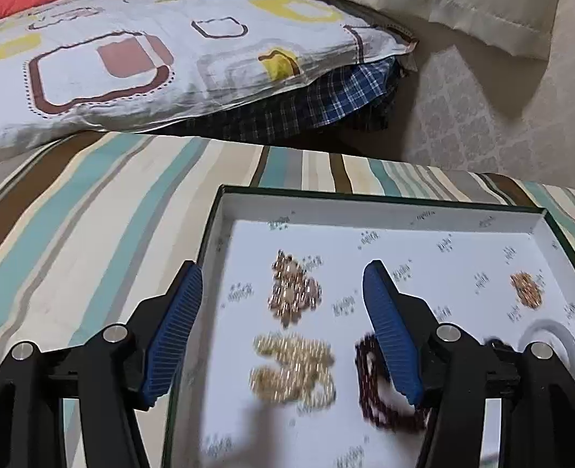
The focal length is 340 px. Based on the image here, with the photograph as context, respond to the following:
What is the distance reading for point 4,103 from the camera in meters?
0.337

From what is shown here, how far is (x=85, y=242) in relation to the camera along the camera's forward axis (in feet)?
0.796

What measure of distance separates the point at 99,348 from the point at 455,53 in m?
0.957

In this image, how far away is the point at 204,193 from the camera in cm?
30.4

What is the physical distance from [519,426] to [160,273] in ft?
0.768

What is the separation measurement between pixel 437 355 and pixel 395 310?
0.067 feet

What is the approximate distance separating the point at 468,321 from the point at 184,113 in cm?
48.5

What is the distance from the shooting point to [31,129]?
1.119 ft

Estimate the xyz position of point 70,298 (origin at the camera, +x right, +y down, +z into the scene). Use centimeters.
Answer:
(-15.7, 5.3, 20.5)

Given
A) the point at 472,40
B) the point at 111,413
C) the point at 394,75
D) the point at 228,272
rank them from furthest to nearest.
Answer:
the point at 394,75
the point at 472,40
the point at 228,272
the point at 111,413

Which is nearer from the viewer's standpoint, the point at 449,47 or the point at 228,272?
the point at 228,272

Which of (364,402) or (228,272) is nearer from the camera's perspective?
(364,402)

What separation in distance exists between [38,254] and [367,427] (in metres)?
0.275

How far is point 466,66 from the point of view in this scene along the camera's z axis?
2.352ft

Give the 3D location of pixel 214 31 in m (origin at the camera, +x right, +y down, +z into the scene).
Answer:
(-0.154, -0.413, 0.590)

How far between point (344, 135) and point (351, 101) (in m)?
0.467

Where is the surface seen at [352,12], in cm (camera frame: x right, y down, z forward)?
(19.7, -64.6, 82.3)

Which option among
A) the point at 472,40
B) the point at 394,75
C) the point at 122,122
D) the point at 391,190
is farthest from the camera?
the point at 394,75

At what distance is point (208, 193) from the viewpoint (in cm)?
30.4

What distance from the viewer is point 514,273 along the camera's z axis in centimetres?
26.2

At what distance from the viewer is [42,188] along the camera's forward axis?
285mm

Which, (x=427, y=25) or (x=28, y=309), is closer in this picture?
(x=28, y=309)

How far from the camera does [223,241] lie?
0.868 feet
